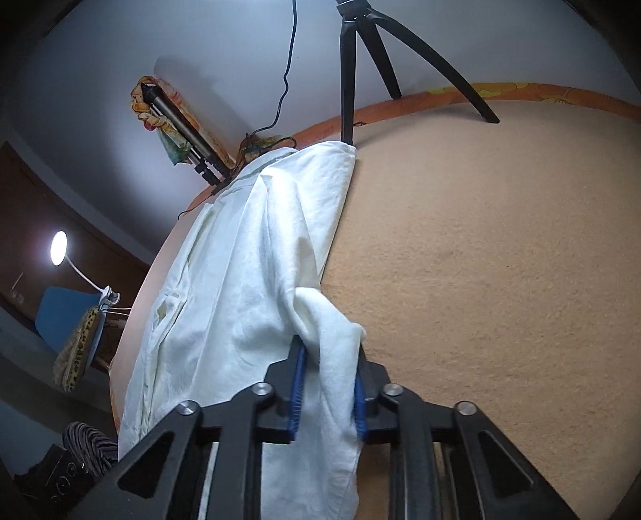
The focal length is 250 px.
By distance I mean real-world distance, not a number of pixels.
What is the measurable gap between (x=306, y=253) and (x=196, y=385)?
0.392 ft

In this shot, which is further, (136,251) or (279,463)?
(136,251)

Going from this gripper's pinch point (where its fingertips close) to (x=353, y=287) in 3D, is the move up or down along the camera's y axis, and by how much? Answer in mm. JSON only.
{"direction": "up", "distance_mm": 30}

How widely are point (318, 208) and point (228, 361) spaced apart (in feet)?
0.410

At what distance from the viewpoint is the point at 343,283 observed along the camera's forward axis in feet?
0.526

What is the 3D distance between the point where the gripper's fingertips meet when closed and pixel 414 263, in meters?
0.070

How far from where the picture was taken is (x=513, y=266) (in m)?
0.103

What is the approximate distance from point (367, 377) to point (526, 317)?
8.3cm

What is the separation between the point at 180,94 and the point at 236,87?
5.63 inches

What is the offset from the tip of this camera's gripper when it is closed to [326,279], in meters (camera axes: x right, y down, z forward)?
(0.001, -0.035, 0.041)

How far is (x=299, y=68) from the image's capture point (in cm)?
27.7

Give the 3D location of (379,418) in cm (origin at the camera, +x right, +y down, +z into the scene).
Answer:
(1.8, 4.4, 6.7)

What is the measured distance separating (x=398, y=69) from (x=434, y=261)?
0.971 ft

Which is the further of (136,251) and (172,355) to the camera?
(136,251)

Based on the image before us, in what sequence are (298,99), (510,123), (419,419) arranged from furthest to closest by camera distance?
(298,99)
(510,123)
(419,419)

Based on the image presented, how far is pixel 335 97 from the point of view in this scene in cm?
31.5

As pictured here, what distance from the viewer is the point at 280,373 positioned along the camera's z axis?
88 millimetres

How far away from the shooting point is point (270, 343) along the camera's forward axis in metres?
0.136

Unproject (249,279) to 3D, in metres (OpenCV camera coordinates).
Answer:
(-0.047, 0.002, 0.156)

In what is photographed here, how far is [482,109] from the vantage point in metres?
0.152

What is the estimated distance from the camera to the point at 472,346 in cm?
9.9

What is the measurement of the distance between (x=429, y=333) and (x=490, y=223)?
7.6 centimetres

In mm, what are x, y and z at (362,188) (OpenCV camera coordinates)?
(34, -75, 201)

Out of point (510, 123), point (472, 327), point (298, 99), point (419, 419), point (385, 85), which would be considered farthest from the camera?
point (298, 99)

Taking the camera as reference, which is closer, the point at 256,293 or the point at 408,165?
the point at 256,293

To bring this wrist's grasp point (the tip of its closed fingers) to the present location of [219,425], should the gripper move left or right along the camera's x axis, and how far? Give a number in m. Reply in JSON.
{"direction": "left", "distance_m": 0.032}

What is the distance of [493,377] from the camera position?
8.6cm
